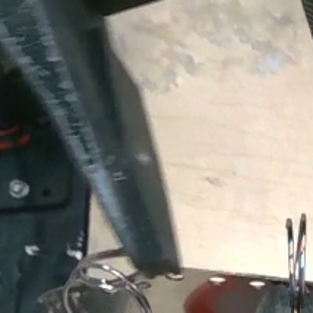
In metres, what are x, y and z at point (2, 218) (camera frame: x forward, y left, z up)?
(0.499, 0.108, -0.046)

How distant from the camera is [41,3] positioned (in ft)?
0.41

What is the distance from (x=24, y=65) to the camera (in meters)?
0.13

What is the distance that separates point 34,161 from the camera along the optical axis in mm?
514

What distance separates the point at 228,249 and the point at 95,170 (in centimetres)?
33.8

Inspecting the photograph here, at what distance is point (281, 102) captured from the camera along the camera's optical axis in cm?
51.8

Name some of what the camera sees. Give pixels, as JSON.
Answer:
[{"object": "red tag", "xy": [212, 312]}, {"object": "small split ring", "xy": [295, 243]}]

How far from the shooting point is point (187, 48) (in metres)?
0.57

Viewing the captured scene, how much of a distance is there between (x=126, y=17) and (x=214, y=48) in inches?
3.62

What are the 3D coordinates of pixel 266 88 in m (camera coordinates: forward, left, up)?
(0.529, -0.093, 0.057)

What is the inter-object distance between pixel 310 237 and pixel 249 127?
109 mm

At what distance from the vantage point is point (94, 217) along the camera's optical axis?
1.614 ft

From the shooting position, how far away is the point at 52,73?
0.422ft

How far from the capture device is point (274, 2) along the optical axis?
1.911 ft
